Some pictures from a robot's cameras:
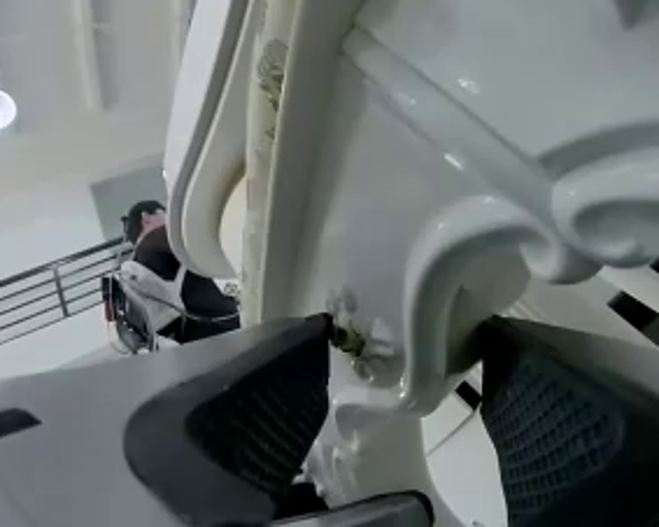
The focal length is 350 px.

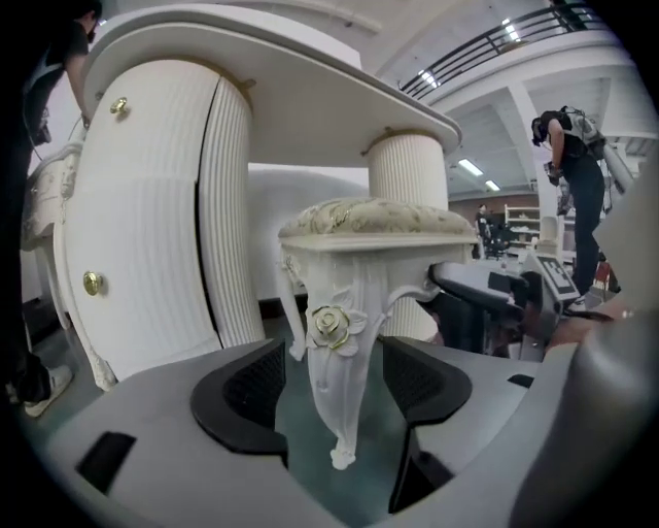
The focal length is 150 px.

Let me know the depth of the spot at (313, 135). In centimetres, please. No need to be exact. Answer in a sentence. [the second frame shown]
The camera is 43 centimetres from the spot at (313, 135).
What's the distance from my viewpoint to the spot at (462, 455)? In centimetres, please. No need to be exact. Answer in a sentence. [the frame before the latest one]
I'd estimate 45 centimetres.
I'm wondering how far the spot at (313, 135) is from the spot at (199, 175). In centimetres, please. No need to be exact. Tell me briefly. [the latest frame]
Approximately 38 centimetres.
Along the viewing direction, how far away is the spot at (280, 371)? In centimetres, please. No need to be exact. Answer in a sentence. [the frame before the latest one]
I'd say 9 centimetres.
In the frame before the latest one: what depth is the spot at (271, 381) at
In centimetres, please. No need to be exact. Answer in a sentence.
The depth is 8 centimetres.
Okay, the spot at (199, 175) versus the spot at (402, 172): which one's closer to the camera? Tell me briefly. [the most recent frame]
the spot at (199, 175)
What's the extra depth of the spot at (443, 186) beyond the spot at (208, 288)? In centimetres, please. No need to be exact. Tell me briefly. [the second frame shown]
Close to 16 centimetres.
